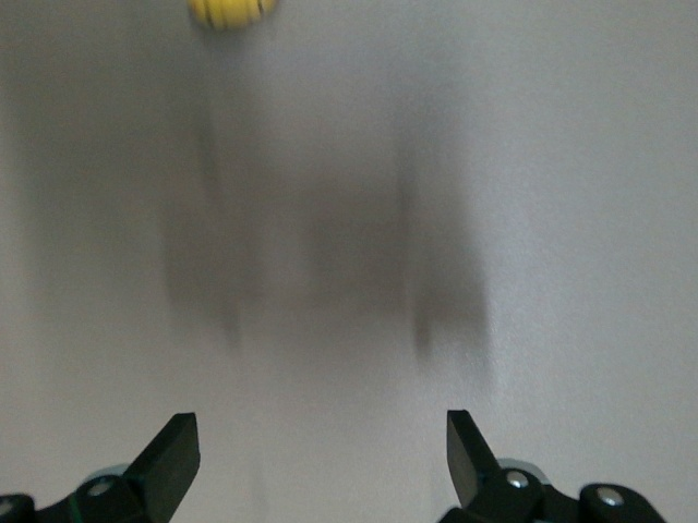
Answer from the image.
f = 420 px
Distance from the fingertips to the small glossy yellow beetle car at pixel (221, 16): eighteen centimetres.
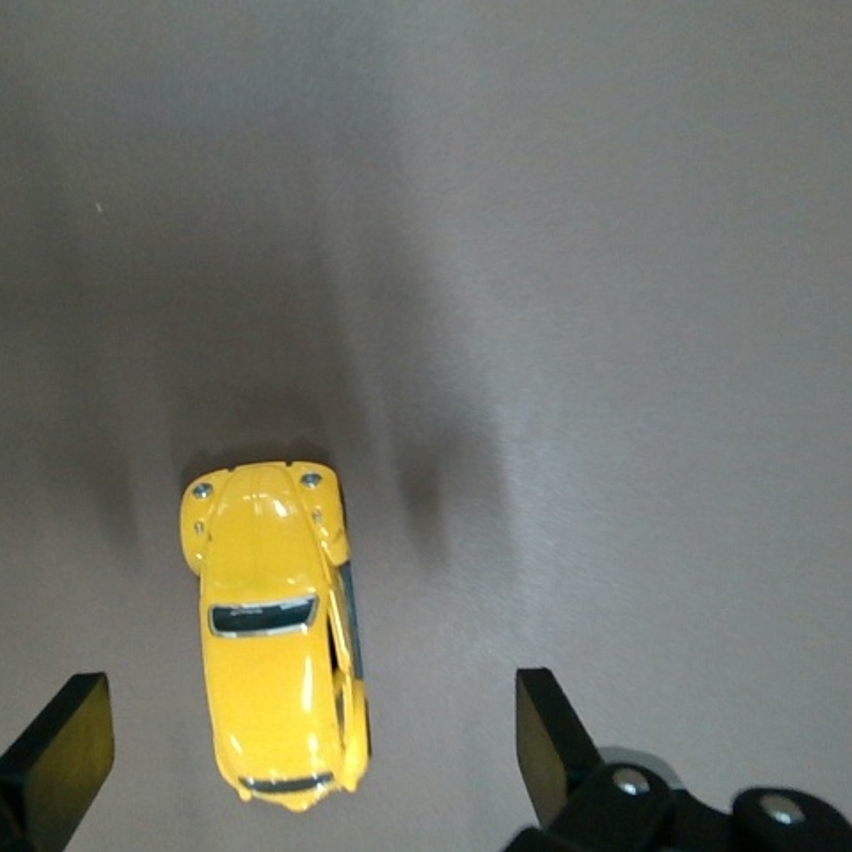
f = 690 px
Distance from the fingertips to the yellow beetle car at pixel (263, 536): four centimetres.
